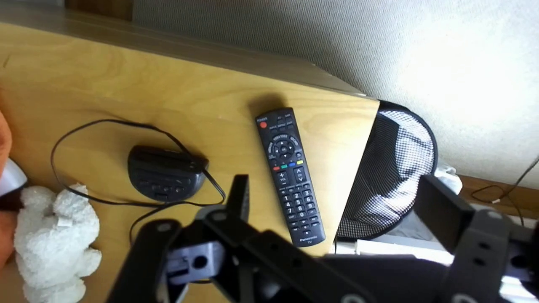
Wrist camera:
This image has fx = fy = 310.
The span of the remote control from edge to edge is 49 mm.
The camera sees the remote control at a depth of 414 mm.
